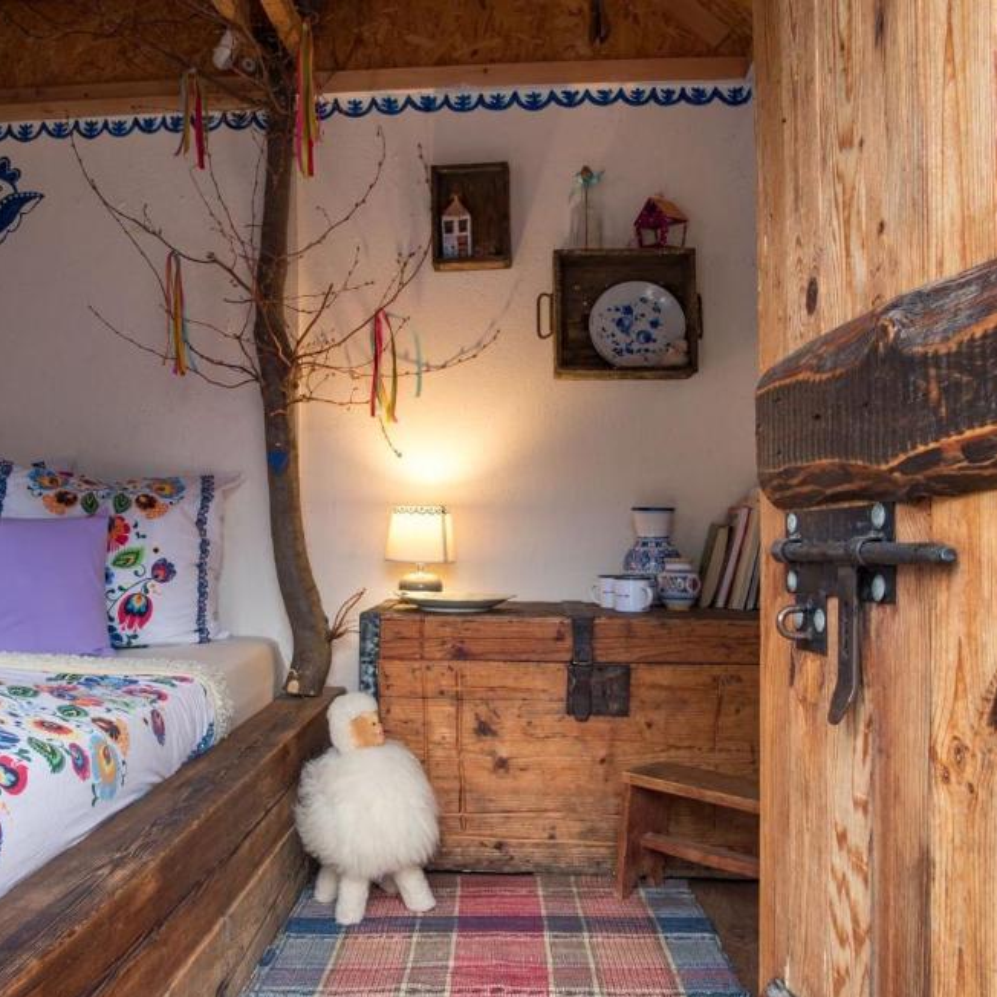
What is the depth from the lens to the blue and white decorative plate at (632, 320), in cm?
304.1
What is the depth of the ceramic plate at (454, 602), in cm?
283.6
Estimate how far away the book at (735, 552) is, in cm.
286.9
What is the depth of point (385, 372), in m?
3.145
